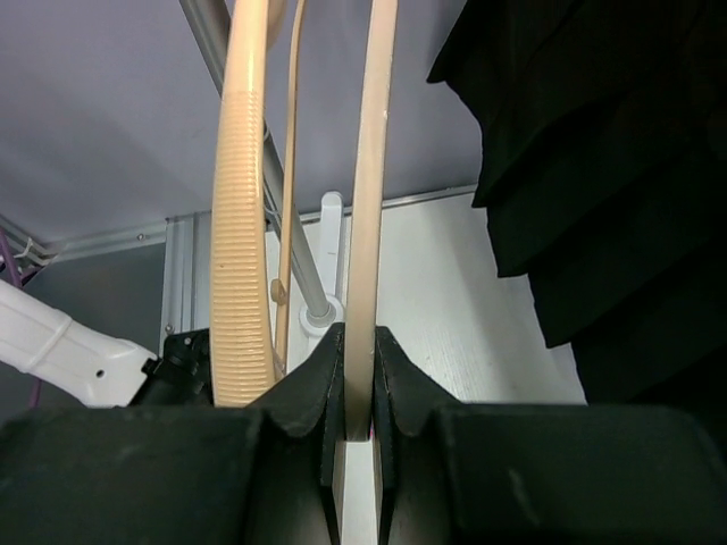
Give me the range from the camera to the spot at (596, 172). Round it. 29 cm.
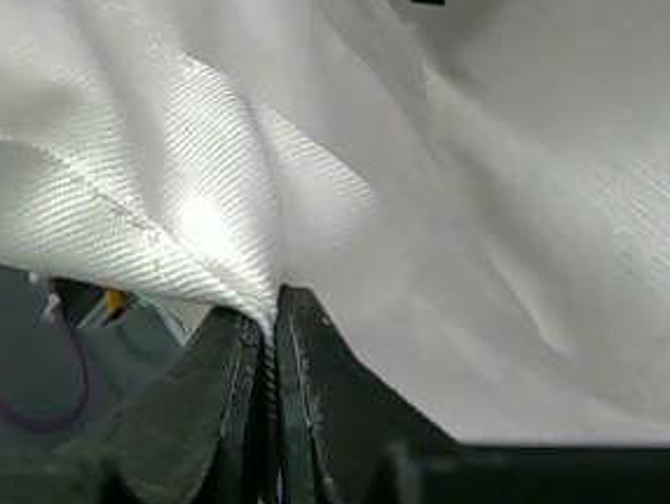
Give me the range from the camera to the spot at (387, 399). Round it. 10 cm.
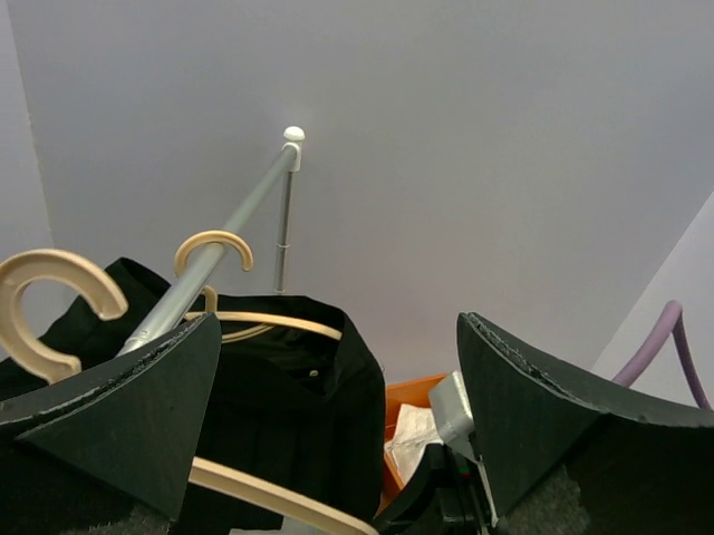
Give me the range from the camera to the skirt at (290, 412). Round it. 48 cm.
